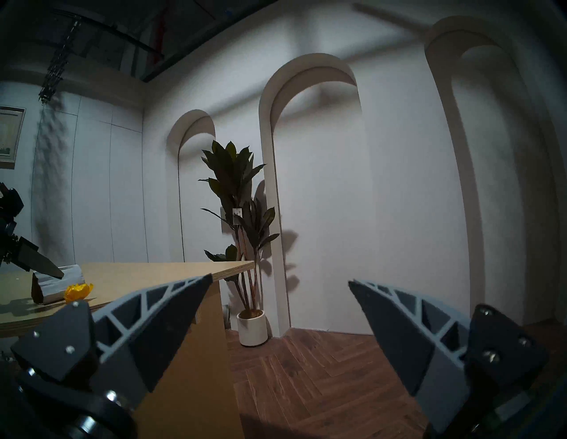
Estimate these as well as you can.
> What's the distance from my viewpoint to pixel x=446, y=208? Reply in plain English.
Maybe 114 centimetres.
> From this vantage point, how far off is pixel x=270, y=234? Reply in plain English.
That's 171 centimetres.
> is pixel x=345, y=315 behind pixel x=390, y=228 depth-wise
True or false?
true
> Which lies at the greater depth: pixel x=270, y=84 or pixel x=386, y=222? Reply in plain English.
Pixel x=270, y=84 lies farther out.
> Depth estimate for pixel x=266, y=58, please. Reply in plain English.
About 173 centimetres.
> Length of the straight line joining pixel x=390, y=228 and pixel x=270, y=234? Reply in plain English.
The distance is about 86 centimetres.
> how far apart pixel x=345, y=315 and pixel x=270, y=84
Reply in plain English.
They're about 198 centimetres apart.
